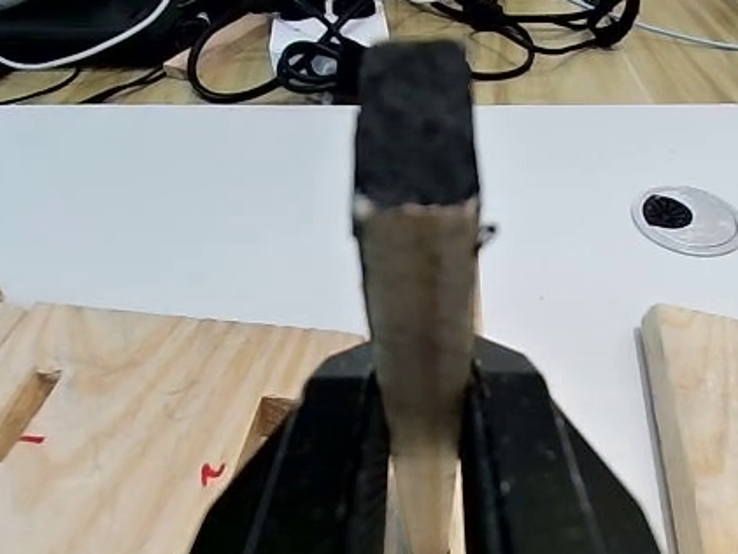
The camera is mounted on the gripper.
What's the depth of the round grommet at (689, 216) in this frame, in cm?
27.9 cm from the camera.
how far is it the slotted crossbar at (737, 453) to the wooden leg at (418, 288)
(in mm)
It's about 167 mm.
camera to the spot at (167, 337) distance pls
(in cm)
About 21.3 cm.
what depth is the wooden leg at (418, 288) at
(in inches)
2.3 in from the camera.
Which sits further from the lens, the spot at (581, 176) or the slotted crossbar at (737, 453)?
The spot at (581, 176) sits farther back.
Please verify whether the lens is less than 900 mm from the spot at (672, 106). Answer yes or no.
Yes.
